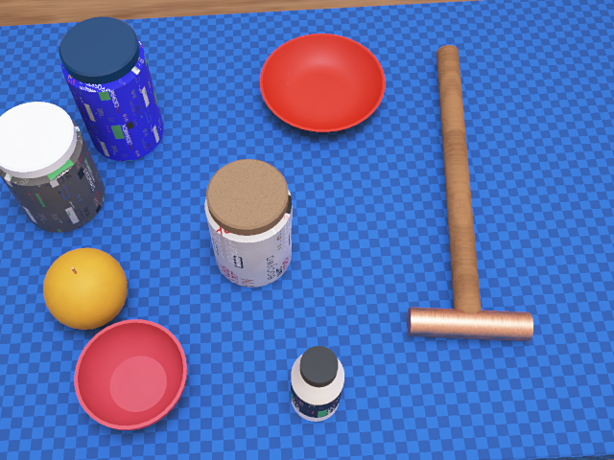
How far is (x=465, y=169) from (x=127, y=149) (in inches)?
13.83

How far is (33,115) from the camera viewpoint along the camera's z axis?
2.096 feet

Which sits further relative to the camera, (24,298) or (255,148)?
(255,148)

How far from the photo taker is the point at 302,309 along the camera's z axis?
68.1cm

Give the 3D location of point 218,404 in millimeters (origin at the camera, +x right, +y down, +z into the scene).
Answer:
(-80, 158, 636)

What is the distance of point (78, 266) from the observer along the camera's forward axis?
0.620m

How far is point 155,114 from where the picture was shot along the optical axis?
2.392 feet

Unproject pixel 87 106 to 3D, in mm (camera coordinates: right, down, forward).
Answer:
(-211, -119, 672)

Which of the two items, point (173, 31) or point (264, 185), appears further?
point (173, 31)

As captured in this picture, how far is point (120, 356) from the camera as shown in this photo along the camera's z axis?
0.647 meters

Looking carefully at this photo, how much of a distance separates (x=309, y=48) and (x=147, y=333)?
38.0 cm

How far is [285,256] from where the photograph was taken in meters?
0.665

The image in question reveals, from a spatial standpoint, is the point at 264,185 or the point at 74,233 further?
the point at 74,233

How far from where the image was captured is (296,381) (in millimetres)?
570

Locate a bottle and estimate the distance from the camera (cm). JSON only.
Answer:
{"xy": [317, 383], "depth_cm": 54.9}

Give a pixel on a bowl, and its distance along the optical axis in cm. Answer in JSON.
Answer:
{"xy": [322, 82], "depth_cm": 80.6}

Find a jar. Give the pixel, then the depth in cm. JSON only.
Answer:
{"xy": [112, 87], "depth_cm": 64.8}

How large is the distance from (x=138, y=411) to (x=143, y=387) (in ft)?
0.072

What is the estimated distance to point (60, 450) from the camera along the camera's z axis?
0.613 m

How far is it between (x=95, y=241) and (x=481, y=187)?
0.404m
